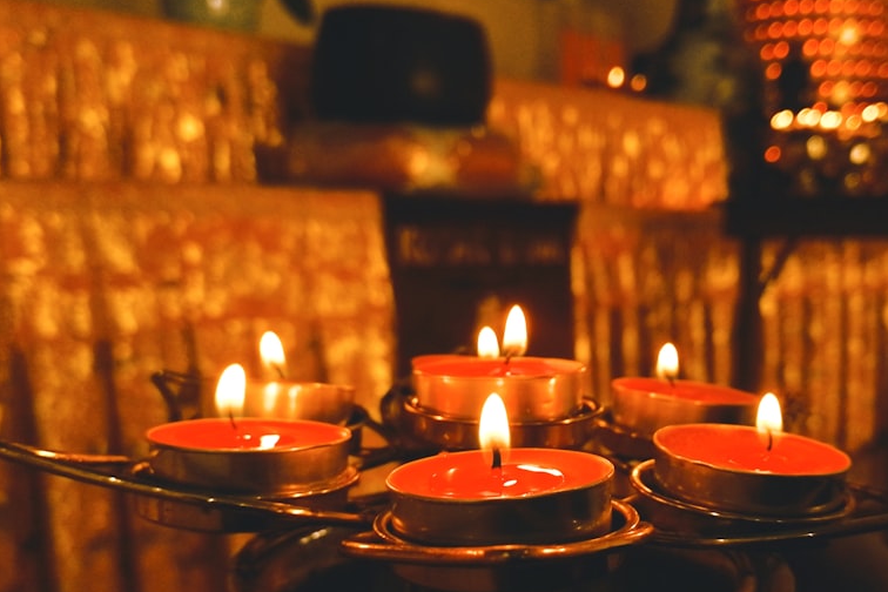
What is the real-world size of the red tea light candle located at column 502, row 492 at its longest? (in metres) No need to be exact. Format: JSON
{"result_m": 0.04}

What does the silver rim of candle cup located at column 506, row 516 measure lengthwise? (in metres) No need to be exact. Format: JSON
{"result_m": 0.04}

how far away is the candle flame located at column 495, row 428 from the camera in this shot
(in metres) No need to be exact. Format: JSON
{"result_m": 0.23}

